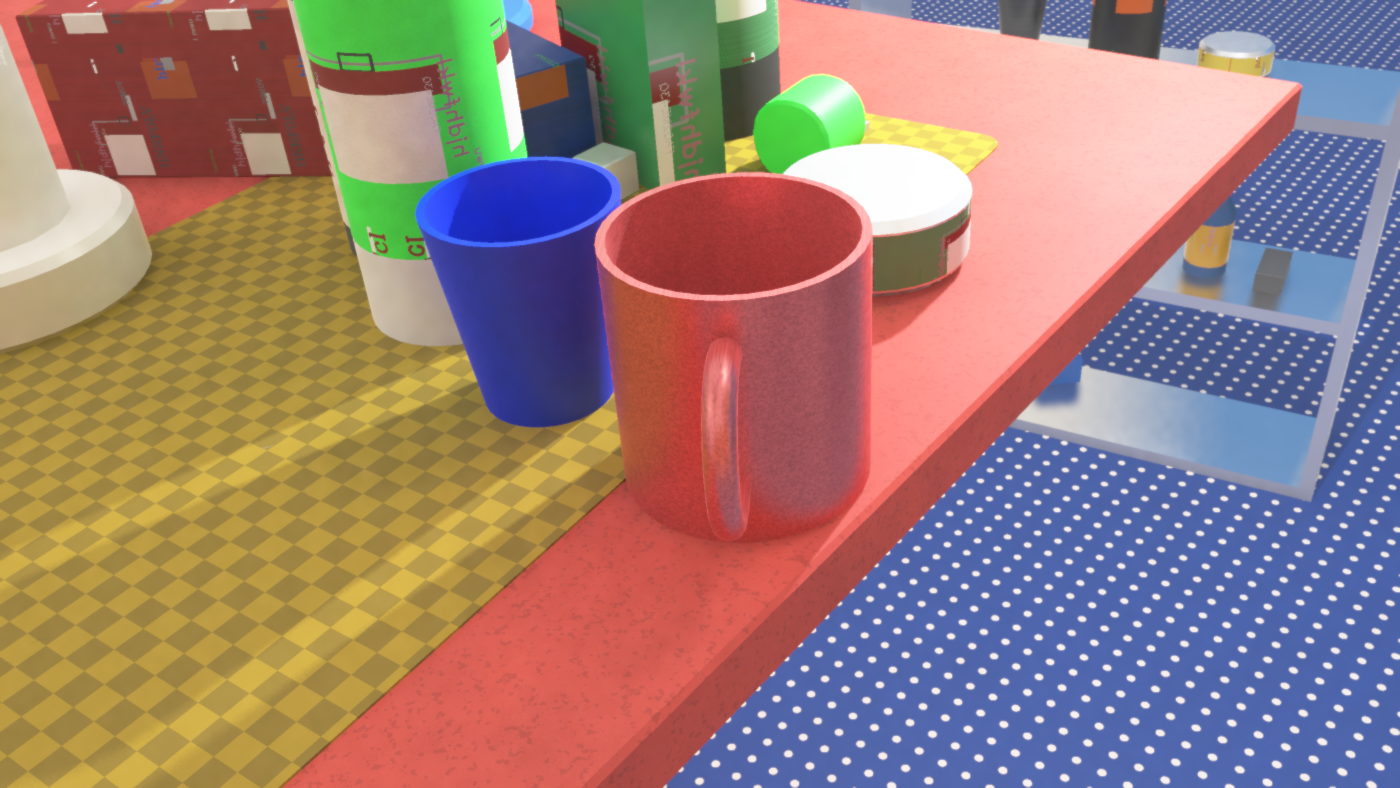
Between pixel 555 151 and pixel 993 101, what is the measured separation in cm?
24.7

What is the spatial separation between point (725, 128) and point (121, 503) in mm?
360

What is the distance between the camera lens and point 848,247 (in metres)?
0.41

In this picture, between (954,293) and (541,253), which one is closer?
(541,253)

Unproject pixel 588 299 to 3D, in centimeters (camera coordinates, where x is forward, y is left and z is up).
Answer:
(43.8, 3.9, 3.3)

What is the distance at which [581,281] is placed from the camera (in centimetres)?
43.1

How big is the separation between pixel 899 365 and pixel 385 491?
0.645 feet

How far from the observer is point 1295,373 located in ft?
6.22

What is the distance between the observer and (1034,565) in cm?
159.1

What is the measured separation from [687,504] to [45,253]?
1.051 ft

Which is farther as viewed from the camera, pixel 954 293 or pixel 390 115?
pixel 954 293

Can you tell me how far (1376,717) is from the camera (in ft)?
4.46

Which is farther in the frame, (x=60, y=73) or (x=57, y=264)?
(x=60, y=73)

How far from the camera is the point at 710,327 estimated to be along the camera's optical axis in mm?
360

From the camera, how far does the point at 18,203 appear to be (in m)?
0.54

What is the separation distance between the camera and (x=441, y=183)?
0.46 meters

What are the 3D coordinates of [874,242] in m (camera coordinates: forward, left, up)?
(0.508, -0.070, 0.061)
